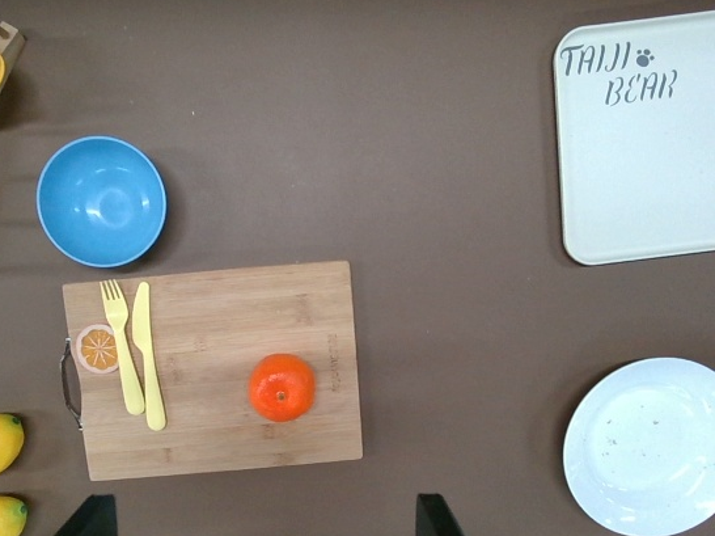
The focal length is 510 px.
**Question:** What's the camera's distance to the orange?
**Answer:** 53.7 centimeters

